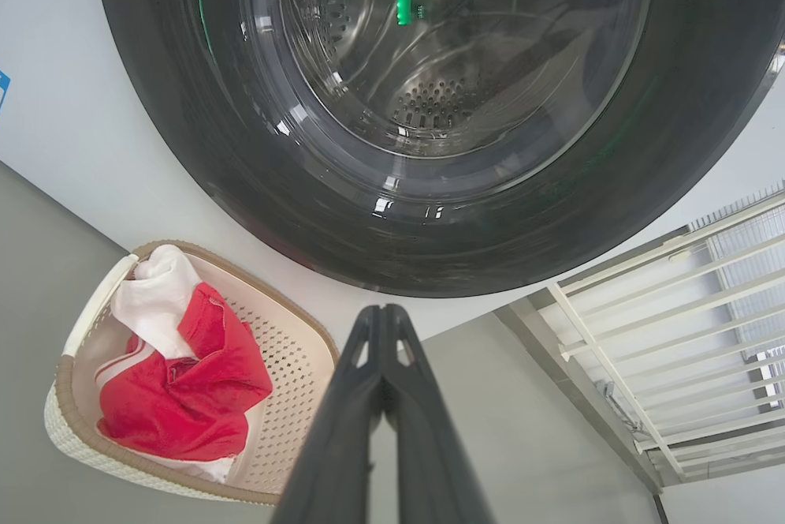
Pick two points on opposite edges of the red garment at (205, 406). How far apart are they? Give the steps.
Real size ≈ 13.8 cm
Endpoints: (151, 354), (244, 443)
Size in the image = √((244 - 151)² + (443 - 354)²) = 129 px
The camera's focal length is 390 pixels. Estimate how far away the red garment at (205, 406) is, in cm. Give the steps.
Distance from the camera = focal length · real size / size in the image = 390 · 13.8 / 129 = 41.7 cm
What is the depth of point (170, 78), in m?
0.311
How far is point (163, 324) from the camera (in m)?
0.400
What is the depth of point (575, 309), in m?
1.668
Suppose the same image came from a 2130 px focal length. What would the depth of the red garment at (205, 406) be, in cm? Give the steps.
Distance from the camera = focal length · real size / size in the image = 2130 · 13.8 / 129 = 227.9 cm
